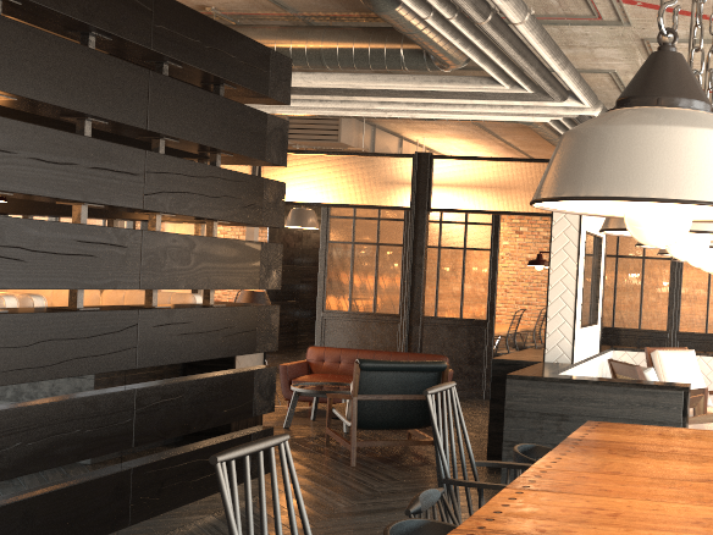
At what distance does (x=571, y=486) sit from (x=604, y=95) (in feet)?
20.4

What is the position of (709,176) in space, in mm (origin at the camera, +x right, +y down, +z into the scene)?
(437, -116, 1216)

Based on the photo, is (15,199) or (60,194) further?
(15,199)

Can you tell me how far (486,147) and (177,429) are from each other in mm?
8160

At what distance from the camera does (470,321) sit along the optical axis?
12001 millimetres

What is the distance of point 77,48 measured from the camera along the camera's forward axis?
4.81 metres

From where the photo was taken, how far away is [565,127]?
8.63 m

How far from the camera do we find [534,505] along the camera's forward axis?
2.92m

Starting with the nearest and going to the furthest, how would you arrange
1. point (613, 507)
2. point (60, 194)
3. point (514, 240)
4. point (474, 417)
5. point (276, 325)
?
point (613, 507) < point (60, 194) < point (276, 325) < point (474, 417) < point (514, 240)

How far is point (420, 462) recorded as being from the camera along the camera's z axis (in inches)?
308

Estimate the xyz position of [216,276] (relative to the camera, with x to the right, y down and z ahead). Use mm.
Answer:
(-736, 57, 5962)

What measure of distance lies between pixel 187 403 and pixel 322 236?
708 centimetres

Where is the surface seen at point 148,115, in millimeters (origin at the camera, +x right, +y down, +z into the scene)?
(-962, -728, 5306)

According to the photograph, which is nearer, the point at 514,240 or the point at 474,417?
the point at 474,417

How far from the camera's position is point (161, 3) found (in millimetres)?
5368

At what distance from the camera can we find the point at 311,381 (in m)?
10.3

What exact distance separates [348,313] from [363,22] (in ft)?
19.6

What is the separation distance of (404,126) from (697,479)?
8.81m

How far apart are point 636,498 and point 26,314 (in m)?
2.72

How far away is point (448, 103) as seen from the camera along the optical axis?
25.6ft

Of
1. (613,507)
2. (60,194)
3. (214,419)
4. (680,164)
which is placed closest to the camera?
(680,164)

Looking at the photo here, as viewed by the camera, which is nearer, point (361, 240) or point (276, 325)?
point (276, 325)

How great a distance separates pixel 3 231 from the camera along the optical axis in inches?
175
